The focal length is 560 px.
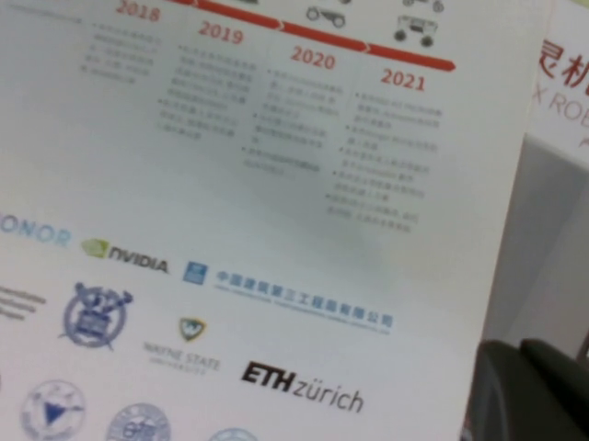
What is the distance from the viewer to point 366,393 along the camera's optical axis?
158mm

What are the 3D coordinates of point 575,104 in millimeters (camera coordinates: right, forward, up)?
(92, 184, 42)

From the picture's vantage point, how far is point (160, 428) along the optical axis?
15.5 cm

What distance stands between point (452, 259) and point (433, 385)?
37 millimetres

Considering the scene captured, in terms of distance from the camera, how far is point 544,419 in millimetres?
86

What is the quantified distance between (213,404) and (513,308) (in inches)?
3.62

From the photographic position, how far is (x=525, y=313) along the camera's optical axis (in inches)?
6.54

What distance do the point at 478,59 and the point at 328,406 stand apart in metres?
0.12

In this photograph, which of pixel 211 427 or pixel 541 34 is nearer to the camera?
pixel 211 427

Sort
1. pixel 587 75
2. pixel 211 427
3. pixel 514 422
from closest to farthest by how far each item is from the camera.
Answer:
pixel 514 422
pixel 211 427
pixel 587 75

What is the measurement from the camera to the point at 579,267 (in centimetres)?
17.0

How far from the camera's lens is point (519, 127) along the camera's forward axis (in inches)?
7.02

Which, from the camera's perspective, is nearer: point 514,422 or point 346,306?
point 514,422

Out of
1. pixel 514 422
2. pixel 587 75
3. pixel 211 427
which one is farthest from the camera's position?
pixel 587 75

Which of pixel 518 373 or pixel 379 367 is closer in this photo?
pixel 518 373

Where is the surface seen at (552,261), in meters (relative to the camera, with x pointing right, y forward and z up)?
(0.079, 0.170, -0.009)

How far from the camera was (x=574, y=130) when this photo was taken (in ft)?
0.59

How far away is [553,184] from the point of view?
177mm

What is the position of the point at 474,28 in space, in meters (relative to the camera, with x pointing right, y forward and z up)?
(0.060, 0.186, 0.067)

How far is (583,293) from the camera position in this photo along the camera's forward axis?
6.63 inches

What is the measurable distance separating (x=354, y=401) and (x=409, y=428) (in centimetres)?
1.7

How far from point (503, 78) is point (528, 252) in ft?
0.19
